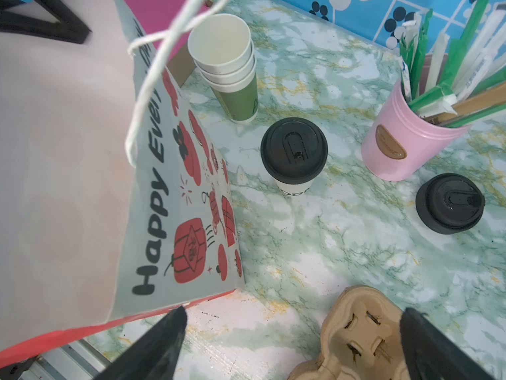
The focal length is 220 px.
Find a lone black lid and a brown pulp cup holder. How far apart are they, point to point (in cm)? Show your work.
Lone black lid: pixel (450, 203), depth ≈ 34.8 cm
Brown pulp cup holder: pixel (351, 344), depth ≈ 28.8 cm
Offset in the image plane ≈ 24.0 cm
Depth offset = 34.8 - 28.8 = 6.0 cm
Distance = sqrt(offset in the image plane^2 + depth offset^2) = sqrt(24.0^2 + 6.0^2) = 24.7 cm
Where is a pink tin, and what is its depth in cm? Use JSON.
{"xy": [399, 145], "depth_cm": 29.8}
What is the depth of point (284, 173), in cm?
27.7
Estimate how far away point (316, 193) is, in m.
0.39
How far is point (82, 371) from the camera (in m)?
0.31
